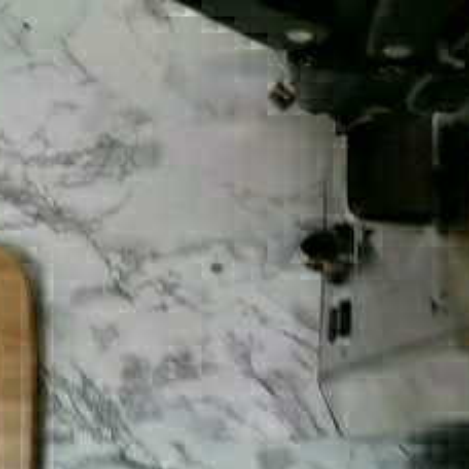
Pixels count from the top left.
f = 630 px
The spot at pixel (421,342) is 5 inches above the countertop.
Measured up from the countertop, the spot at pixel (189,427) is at 0 inches.
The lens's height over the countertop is 12 inches.
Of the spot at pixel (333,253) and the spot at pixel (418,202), the spot at pixel (418,202) is higher.
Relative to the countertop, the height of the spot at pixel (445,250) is 6 inches.
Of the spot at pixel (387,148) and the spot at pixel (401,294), the spot at pixel (387,148) is higher.
